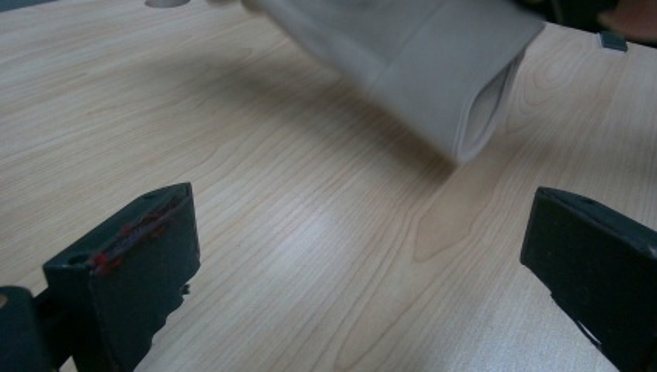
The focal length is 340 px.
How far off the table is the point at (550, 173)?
approximately 0.0 cm
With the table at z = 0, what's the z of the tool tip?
approximately 4.5 cm
